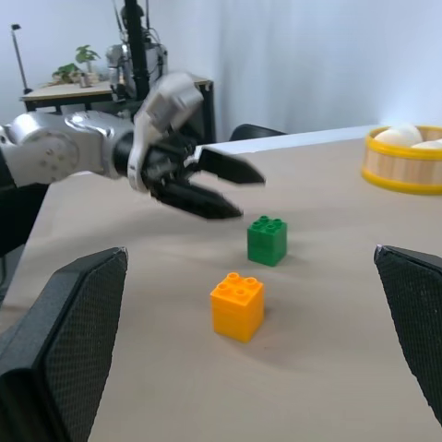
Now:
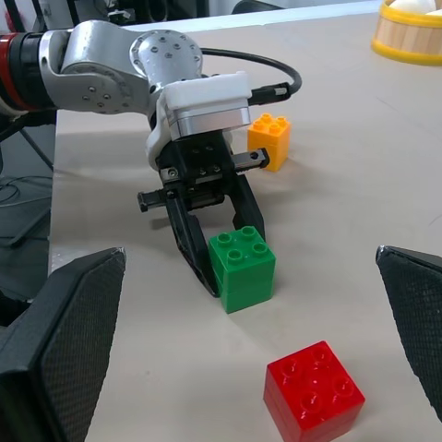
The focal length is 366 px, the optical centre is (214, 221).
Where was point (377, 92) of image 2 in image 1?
[369, 227]
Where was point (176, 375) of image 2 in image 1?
out of view
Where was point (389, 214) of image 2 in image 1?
[387, 409]
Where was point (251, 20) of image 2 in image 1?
[244, 148]
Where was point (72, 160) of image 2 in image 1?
[15, 314]
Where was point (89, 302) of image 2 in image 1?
on the gripper
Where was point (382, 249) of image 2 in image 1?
on the gripper
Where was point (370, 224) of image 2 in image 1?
[361, 428]
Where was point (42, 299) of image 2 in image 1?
on the gripper
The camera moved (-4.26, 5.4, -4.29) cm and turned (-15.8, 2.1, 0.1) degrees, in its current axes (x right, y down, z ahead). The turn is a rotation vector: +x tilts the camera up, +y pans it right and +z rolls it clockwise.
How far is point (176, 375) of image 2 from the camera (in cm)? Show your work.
In image 1: out of view, so can't triangulate
Depth by eye ≈ 19.3 cm
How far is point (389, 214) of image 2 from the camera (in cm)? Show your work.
In image 1: (387, 409)
Lens distortion: small
With the camera's turn undone = (387, 409) rotated by (15.8, -2.1, -0.1) degrees = (356, 293)
Parallax in y = 293 - 214 = 79 px
Pixels from centre = 293 - 221 = 72 px
Depth = (focal length · move down - pixels from centre · move ahead) / parallax = (366 · 5.4 - 72 · (-4.29)) / 79 = (1976.4 - (-308.88)) / 79 = 2285.28 / 79 = 28.9 cm
